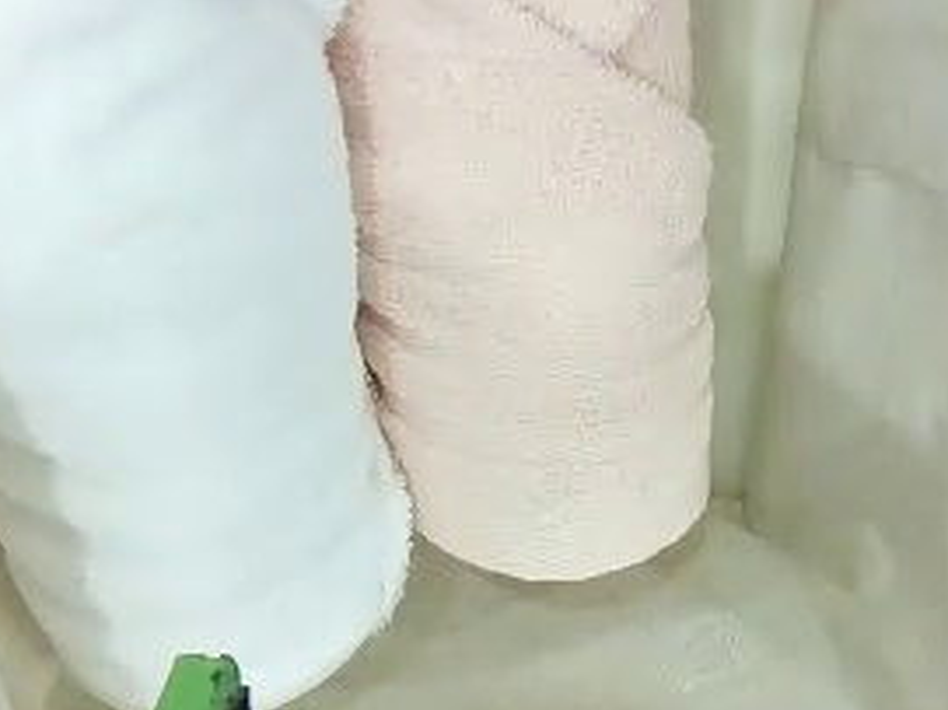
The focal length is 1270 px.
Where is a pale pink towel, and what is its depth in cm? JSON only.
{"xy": [508, 113], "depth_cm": 21.0}
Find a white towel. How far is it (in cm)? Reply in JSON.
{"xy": [110, 288], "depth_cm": 18.1}
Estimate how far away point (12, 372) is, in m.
0.183
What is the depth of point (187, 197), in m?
0.181
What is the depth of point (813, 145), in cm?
30.6
